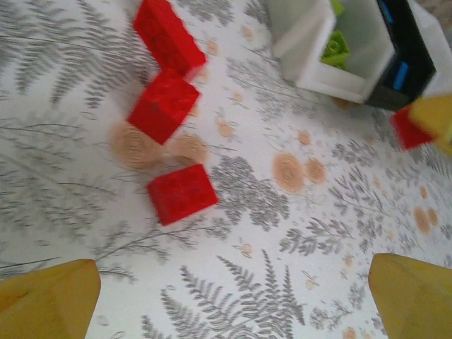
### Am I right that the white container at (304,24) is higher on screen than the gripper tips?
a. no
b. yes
b

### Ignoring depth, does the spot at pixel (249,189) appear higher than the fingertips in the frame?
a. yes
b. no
a

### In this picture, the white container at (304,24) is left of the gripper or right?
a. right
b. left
a

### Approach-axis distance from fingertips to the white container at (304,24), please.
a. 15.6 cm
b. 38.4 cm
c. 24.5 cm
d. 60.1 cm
c

